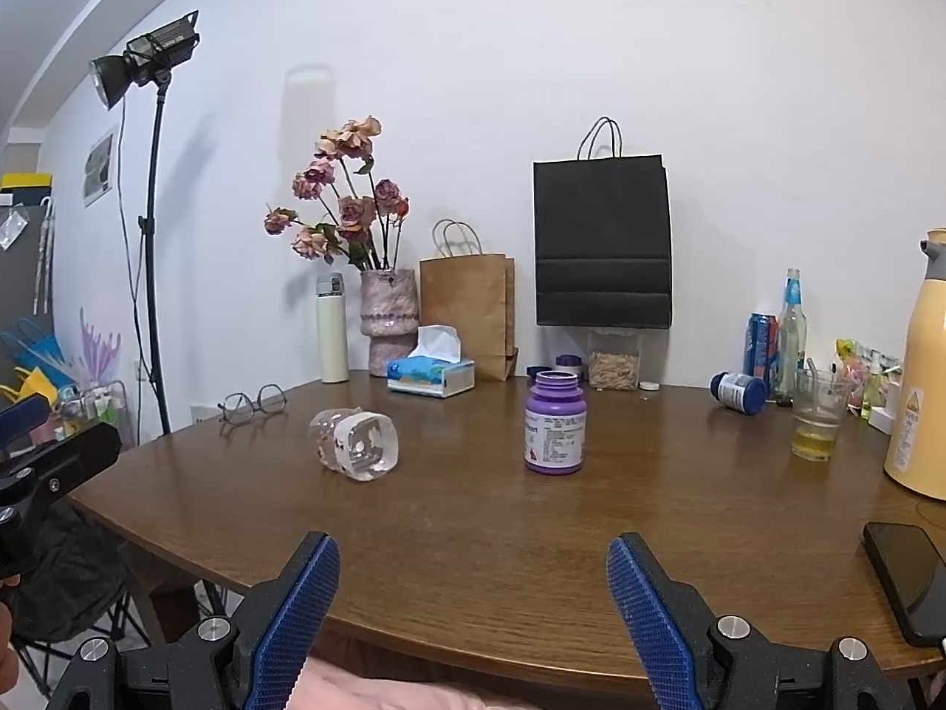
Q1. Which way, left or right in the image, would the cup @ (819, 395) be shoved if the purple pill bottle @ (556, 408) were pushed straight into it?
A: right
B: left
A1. A: right

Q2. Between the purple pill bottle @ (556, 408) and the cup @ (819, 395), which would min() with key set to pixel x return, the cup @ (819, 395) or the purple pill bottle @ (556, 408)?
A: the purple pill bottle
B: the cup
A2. A: the purple pill bottle

